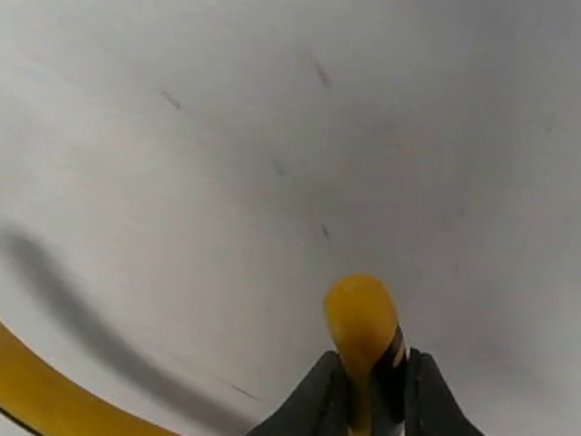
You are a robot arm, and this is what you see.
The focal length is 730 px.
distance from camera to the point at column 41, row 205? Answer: 6.8 inches.
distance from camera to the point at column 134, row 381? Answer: 8.1 inches.
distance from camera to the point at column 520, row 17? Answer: 4.7 inches.
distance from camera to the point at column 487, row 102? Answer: 5.1 inches.
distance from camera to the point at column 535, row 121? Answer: 5.1 inches.
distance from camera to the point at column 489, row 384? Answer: 6.9 inches.
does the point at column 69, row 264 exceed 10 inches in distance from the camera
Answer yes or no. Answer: No.
